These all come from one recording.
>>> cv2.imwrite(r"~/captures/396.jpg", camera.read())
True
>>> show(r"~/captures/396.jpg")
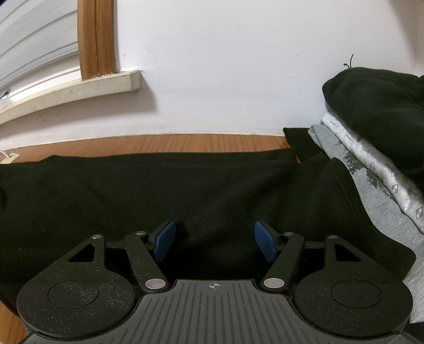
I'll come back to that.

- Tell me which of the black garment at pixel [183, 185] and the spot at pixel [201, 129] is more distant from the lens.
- The spot at pixel [201, 129]
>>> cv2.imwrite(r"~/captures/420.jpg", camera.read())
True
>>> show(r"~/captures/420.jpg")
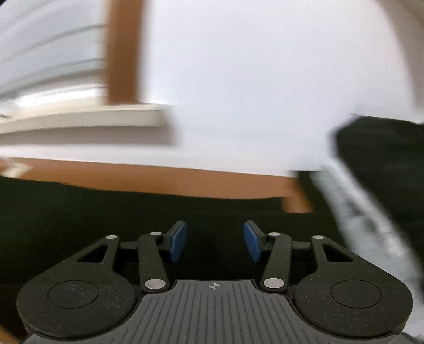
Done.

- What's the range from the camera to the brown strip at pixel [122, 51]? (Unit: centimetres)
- About 24.5 cm
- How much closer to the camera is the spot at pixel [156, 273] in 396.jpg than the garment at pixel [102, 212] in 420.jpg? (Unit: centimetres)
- 15.8 cm
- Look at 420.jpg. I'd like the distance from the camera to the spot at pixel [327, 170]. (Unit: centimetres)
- About 32.8 cm
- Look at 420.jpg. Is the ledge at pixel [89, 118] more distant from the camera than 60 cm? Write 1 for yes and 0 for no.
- 0
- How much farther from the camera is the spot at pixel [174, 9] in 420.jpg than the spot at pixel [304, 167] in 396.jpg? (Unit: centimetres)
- 4.0 cm
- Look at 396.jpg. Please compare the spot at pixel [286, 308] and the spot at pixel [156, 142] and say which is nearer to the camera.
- The spot at pixel [286, 308]
